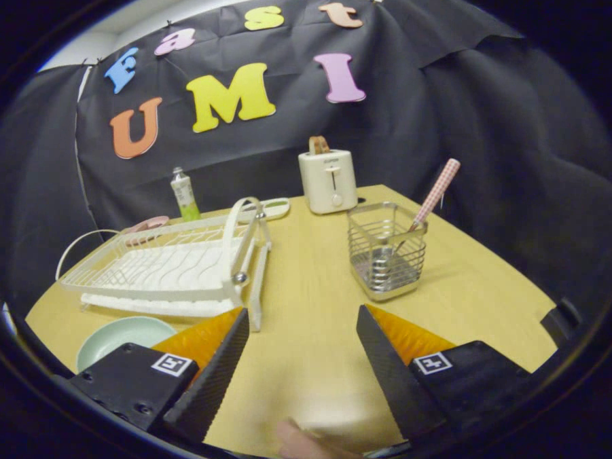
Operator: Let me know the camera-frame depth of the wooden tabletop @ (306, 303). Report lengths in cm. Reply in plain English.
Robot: 26.7 centimetres from the camera.
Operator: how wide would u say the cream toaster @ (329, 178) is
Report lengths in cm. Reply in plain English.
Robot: 12.7 centimetres or so.
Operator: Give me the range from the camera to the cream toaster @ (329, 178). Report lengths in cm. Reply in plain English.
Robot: 50.7 centimetres, roughly.
